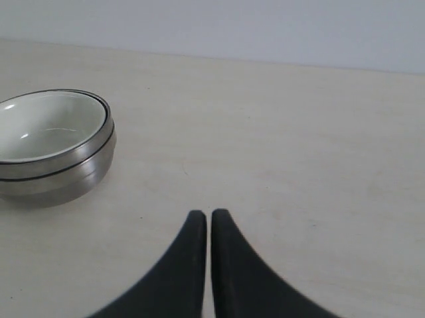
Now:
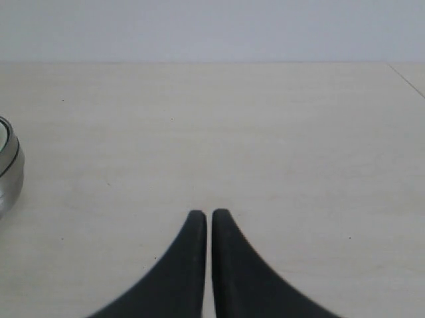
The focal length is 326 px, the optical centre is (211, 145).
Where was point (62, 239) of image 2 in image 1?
[142, 218]
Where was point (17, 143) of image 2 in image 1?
[112, 124]
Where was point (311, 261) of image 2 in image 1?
[390, 287]
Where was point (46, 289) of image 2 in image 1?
[124, 261]
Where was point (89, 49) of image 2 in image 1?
[178, 42]
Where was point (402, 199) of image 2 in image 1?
out of view
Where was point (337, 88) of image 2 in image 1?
out of view
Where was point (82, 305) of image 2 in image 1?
hidden
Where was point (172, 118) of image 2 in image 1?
[250, 116]
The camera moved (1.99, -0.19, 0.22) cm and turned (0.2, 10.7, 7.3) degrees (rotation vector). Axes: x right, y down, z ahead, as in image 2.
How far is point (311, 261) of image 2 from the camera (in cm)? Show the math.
Match in image 1: (390, 287)
Lens distortion: small
Corrected for the turn = (390, 287) rotated by (-0.2, -10.7, -7.3) degrees = (332, 258)
Shift in x = 332 - 311 = 21 px
Pixels from centre = 332 - 211 = 121 px
Depth = (focal length * move right - pixels from centre * move ahead) / shift = (326 * 1.99 - 121 * 0.22) / 21 = (648.74 - 26.62) / 21 = 622.12 / 21 = 29.6 cm
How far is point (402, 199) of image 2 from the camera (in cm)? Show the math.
Match in image 1: out of view, so can't triangulate
Depth: about 36.0 cm
